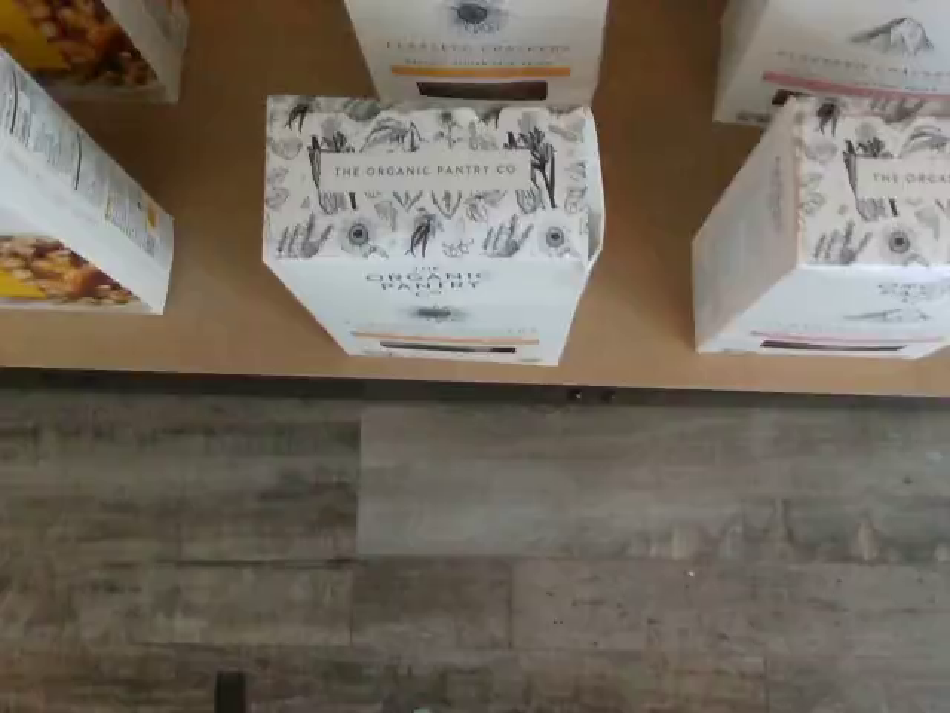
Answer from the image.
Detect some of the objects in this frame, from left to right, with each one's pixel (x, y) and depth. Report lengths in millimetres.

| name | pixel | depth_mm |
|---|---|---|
| white cracker box | [459, 233] | 322 |
| white cracker box | [466, 51] | 446 |
| white cracker box | [833, 235] | 323 |
| white cracker box | [891, 58] | 427 |

